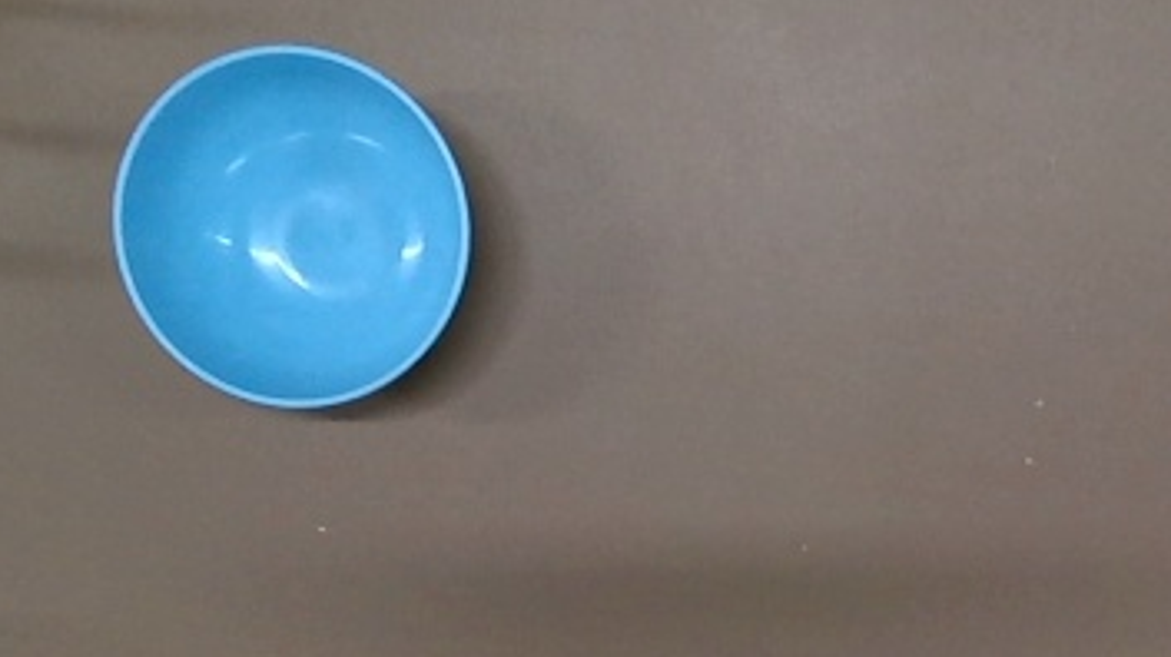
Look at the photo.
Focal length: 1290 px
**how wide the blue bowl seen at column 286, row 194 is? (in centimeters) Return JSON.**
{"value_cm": 13.4}

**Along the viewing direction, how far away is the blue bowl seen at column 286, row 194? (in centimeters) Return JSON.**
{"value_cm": 52.5}

